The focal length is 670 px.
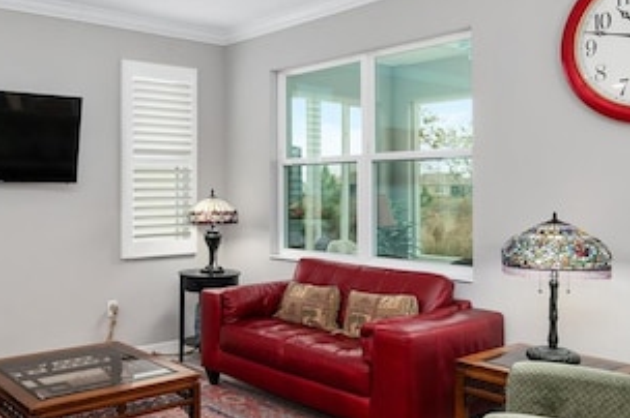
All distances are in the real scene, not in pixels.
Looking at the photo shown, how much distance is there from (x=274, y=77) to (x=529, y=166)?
7.46ft

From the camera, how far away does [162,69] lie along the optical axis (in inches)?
209

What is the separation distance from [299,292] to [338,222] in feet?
2.60

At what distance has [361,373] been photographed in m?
3.59

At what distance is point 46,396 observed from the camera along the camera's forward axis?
2.87 m

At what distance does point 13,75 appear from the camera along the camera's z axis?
4442 mm

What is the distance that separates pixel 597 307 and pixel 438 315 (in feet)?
2.56

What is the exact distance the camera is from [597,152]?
372cm

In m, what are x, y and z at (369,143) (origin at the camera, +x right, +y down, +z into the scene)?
(0.36, -0.47, 4.86)

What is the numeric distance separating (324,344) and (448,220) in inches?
46.2

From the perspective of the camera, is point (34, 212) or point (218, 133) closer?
point (34, 212)

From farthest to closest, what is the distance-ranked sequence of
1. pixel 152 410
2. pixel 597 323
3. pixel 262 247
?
pixel 262 247
pixel 597 323
pixel 152 410

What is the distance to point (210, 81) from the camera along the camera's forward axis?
5.70 meters

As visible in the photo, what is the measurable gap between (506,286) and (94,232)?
2.89 metres

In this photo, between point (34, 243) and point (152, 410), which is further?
point (34, 243)

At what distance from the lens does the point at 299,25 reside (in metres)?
5.20

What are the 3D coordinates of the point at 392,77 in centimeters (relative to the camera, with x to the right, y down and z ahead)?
(51, -92, 477)

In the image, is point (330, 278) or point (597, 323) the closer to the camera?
point (597, 323)

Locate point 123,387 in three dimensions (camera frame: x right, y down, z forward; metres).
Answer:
(-0.90, 0.84, 3.05)

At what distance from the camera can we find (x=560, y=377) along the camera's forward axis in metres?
2.66

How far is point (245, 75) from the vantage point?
565 cm

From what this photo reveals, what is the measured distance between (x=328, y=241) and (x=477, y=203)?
137 centimetres

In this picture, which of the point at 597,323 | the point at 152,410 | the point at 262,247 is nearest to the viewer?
the point at 152,410
